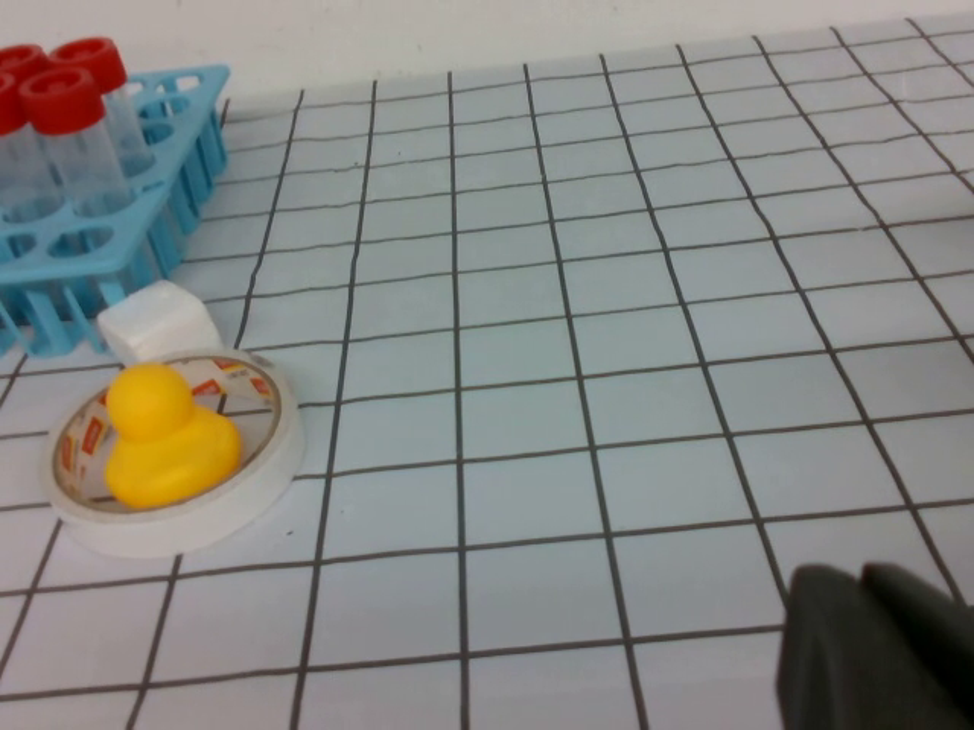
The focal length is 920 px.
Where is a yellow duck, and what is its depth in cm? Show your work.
Position in the image: (177, 449)
Opposite edges: (172, 368), (172, 502)
Size in pixels = 502 − 368 = 134 px
True size ≈ 4.5 cm
Depth = focal length × true size / size in pixels = 920 × 4.5 / 134 = 30.9 cm
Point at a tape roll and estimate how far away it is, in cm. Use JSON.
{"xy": [232, 376], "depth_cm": 34.0}
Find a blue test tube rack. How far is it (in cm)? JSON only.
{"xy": [69, 265], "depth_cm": 33.8}
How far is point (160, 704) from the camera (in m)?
0.253
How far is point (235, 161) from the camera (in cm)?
48.3
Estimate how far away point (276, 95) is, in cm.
54.0
